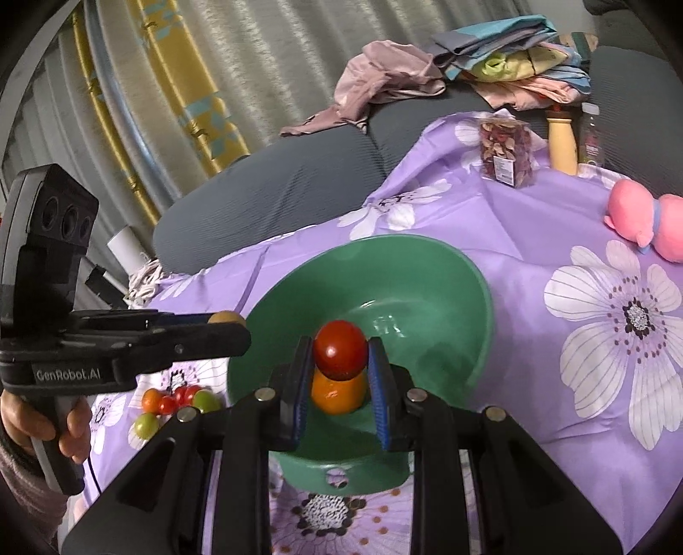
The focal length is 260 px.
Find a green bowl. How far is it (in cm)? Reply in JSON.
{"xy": [413, 291], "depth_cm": 24.7}
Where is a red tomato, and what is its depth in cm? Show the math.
Location: (340, 346)
Endpoints: (340, 320), (340, 380)
Size in the image = 380 - 320 = 60 px
True size ≈ 2.7 cm
Depth = focal length * true size / size in the image = 260 * 2.7 / 60 = 11.7 cm
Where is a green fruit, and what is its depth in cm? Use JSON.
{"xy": [205, 399], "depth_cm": 24.1}
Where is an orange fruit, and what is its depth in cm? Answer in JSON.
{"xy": [335, 398], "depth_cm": 18.3}
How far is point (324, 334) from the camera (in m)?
0.115
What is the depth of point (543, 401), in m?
0.137
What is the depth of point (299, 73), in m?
0.741
